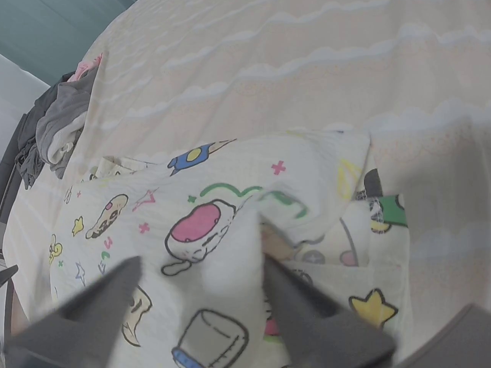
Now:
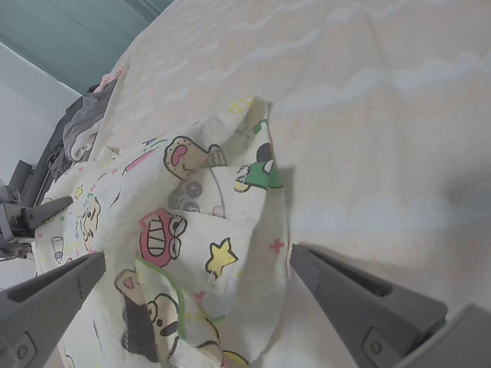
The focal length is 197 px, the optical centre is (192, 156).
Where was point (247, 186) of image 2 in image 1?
[387, 225]
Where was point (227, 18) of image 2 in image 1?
[254, 5]
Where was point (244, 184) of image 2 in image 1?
[383, 223]
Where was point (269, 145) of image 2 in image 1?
[377, 170]
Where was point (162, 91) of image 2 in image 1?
[176, 82]
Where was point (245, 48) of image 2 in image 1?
[300, 43]
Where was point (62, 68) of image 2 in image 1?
[27, 55]
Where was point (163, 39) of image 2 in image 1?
[154, 22]
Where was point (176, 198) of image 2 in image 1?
[290, 246]
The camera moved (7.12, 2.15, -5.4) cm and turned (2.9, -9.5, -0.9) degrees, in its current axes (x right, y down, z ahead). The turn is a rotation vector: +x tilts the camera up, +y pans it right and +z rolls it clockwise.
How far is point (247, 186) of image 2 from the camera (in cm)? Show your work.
In image 1: (387, 225)
Lens distortion: too large to triangulate
Depth by eye ≈ 9.9 cm
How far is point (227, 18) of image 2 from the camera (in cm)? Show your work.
In image 1: (254, 5)
Lens distortion: too large to triangulate
Depth by eye ≈ 27.4 cm
